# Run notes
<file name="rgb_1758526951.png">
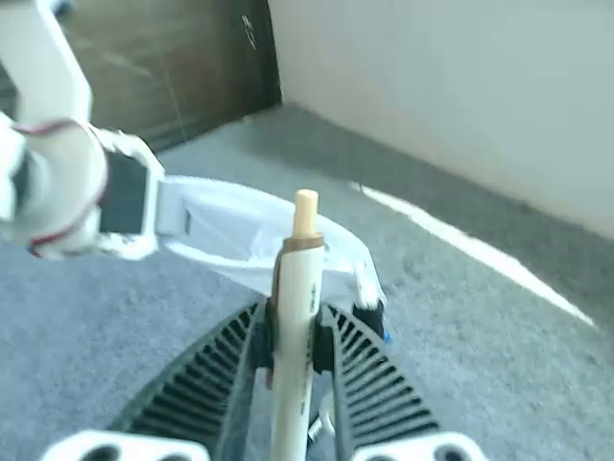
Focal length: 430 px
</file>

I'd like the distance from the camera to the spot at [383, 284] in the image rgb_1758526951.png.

About 425 millimetres

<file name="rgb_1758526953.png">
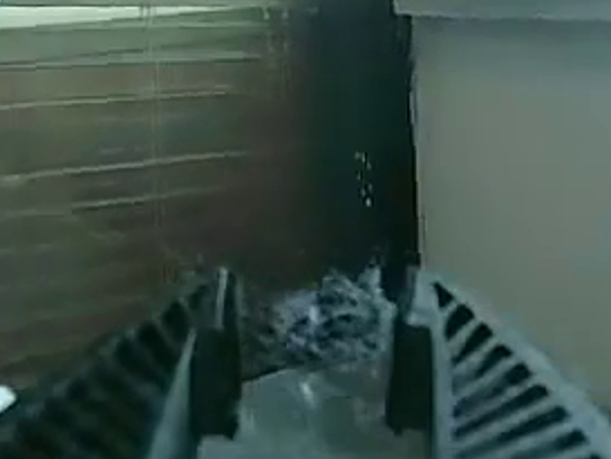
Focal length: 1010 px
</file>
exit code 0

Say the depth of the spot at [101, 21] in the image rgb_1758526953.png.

About 626 millimetres

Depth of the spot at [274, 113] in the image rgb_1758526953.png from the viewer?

About 693 millimetres

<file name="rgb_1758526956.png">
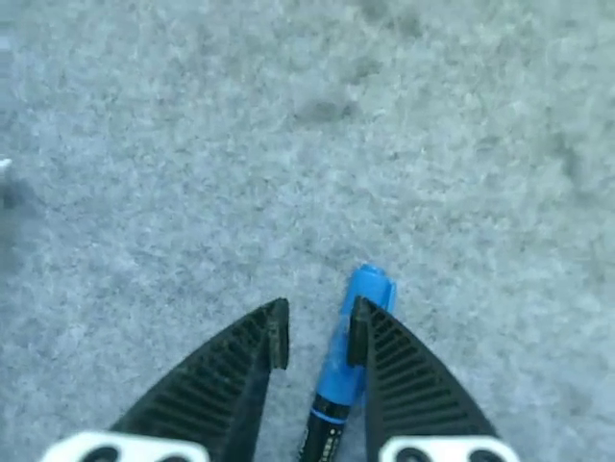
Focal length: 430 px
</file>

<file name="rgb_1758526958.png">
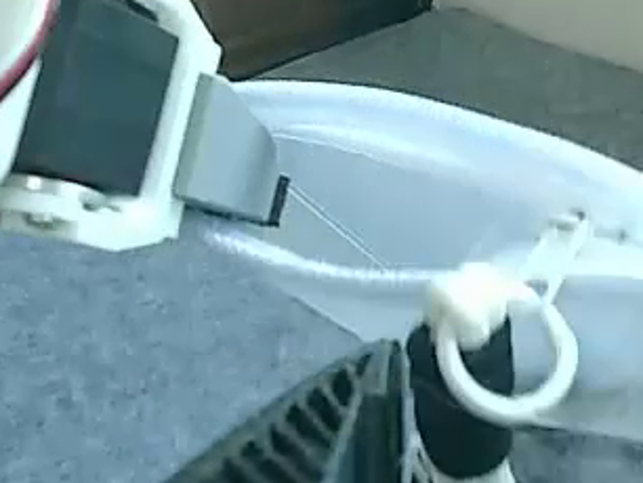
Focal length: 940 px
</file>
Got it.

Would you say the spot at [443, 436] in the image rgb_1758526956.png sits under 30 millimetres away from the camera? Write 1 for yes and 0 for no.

0

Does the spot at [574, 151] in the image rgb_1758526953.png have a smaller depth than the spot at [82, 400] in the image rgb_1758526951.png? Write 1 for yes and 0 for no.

0

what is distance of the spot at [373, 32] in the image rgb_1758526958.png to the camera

About 742 millimetres

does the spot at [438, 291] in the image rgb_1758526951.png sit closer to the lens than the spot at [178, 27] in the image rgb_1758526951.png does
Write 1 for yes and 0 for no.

1

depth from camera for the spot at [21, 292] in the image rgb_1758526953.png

About 642 millimetres

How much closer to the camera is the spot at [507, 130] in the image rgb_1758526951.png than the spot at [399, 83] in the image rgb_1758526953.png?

233 millimetres

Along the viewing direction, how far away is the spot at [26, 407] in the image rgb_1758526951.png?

About 345 millimetres

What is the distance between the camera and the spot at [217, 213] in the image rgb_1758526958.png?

About 201 millimetres

